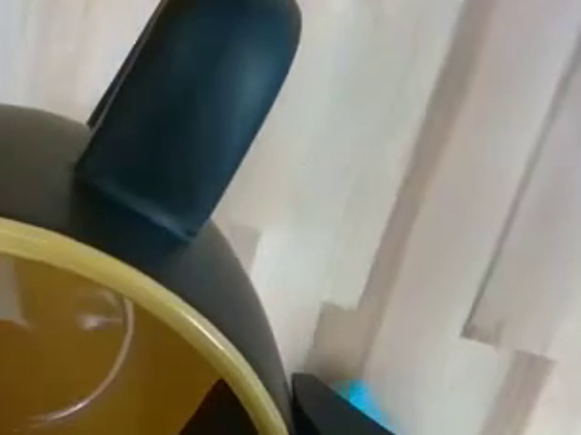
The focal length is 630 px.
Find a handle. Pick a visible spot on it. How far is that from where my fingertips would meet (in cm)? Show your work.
Where the fingertips would meet: at (286, 403), depth ≈ 10.9 cm
Handle: at (190, 86), depth ≈ 8.7 cm
Ahead = object depth - fingertip depth = 8.7 - 10.9 = -2.2 cm
Right of the fingertips ≈ -1.6 cm
Down from the fingertips ≈ -4.8 cm
Straight-line distance = √(ahead² + right² + down²) = √((-2.2)² + (-1.6)² + (-4.8)²) = 5.5 cm
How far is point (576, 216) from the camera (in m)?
0.236
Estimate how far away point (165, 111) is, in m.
0.087
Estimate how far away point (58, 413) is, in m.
0.152
